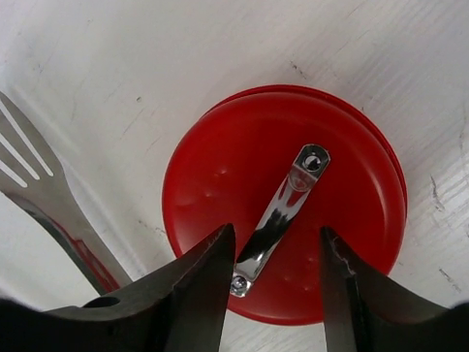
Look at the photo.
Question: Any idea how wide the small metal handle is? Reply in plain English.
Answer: 1.1 cm

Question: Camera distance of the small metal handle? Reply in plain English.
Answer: Estimated at 14.7 cm.

